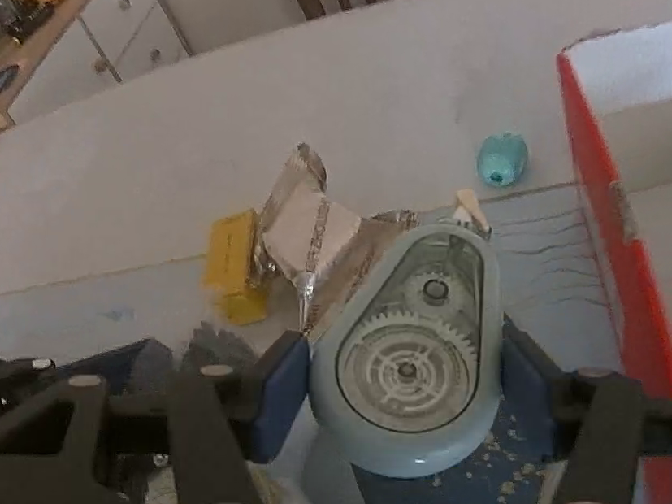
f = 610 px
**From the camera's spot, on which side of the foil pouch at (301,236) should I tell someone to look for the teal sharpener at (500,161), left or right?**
Right.

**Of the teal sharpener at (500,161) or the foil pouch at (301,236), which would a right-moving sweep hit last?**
The teal sharpener.

